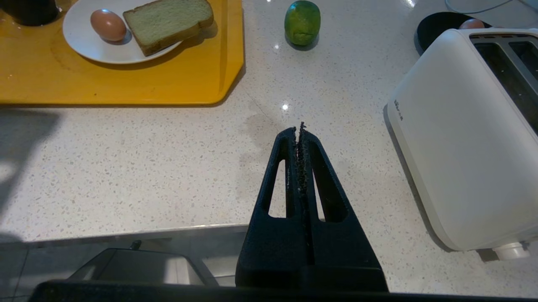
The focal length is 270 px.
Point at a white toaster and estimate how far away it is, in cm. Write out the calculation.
Pixel: (457, 138)
Edge pixels: (462, 29), (462, 250)
Span in pixels = 250 − 29 = 221 px
Real span ≈ 24.2 cm
Depth = focal length × real span ÷ span in pixels = 270 × 24.2 ÷ 221 = 29.6 cm
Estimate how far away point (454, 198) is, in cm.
29.1
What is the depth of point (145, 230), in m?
0.31
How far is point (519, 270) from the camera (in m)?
0.34
